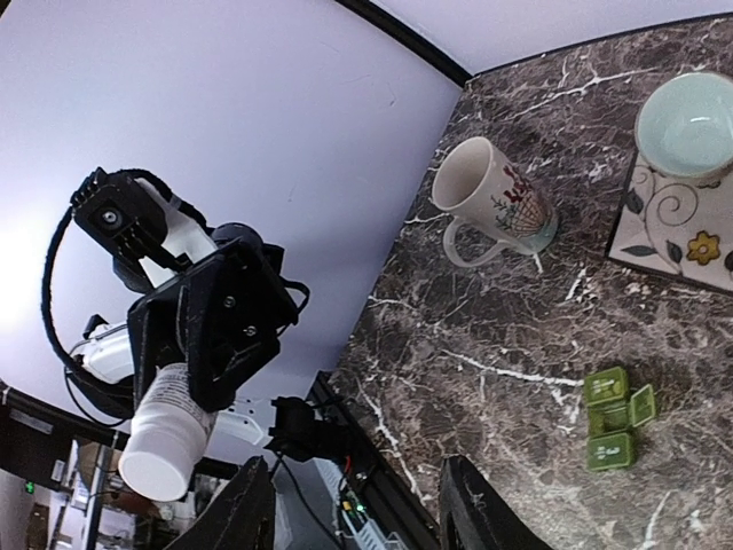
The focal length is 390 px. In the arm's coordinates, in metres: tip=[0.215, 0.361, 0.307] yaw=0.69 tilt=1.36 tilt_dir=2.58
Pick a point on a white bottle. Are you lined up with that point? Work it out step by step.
White bottle: at (172, 429)
Going straight down, the gripper lands at: (660, 484)
Gap right in the picture: about -0.069 m
Gap up in the picture: about 0.021 m
Picture right, in the arm's axes = (cos(yaw), sin(yaw)) = (cos(0.69), sin(0.69)) = (0.771, 0.637)
Picture up, in the arm's axes = (-sin(yaw), cos(yaw)) = (-0.637, 0.771)
Move = gap right * picture right + gap up * picture up = -0.069 * (0.771, 0.637) + 0.021 * (-0.637, 0.771) = (-0.067, -0.028) m
Target = tip + move = (0.215, 0.361) + (-0.067, -0.028) = (0.148, 0.333) m
Distance to move = sqrt((-0.067)^2 + (-0.028)^2) = 0.073 m
Lined up (within 0.02 m)? 0.073 >= 0.02, so no
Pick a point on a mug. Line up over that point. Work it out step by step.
Mug: at (470, 199)
Going straight down, the gripper lands at: (660, 484)
Gap right in the picture: about -0.034 m
Gap up in the picture: about 0.284 m
Picture right, in the arm's axes = (cos(yaw), sin(yaw)) = (cos(0.69), sin(0.69)) = (0.771, 0.637)
Picture up, in the arm's axes = (-sin(yaw), cos(yaw)) = (-0.637, 0.771)
Move = gap right * picture right + gap up * picture up = -0.034 * (0.771, 0.637) + 0.284 * (-0.637, 0.771) = (-0.207, 0.197) m
Target = tip + move = (0.215, 0.361) + (-0.207, 0.197) = (0.008, 0.558) m
Distance to move = sqrt((-0.207)^2 + 0.197^2) = 0.286 m
Lined up to begin with (within 0.02 m)? 0.286 >= 0.02, so no
